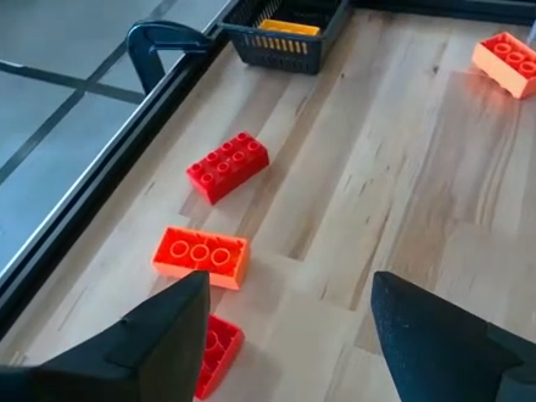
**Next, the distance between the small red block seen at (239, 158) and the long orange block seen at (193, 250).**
About 8.9 cm

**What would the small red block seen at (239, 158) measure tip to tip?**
About 6.5 cm

